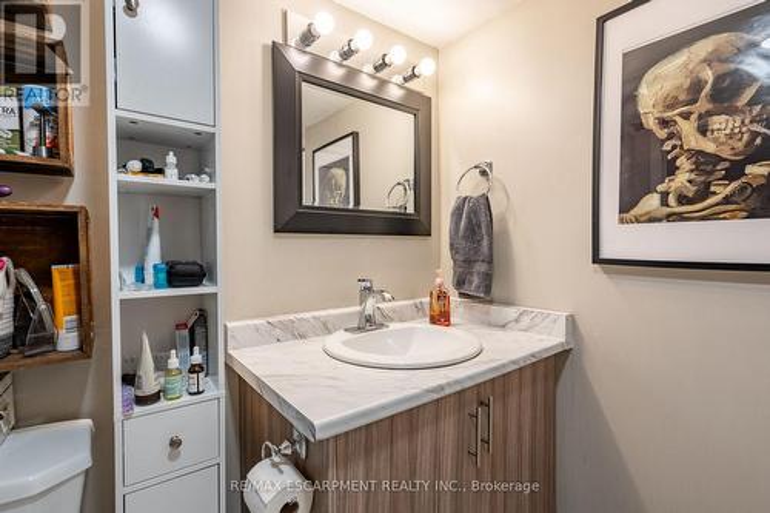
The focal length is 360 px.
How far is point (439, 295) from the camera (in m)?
1.50
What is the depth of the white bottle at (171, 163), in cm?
96.4
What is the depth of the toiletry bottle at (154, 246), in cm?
98.5
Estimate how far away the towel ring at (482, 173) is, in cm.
150.4
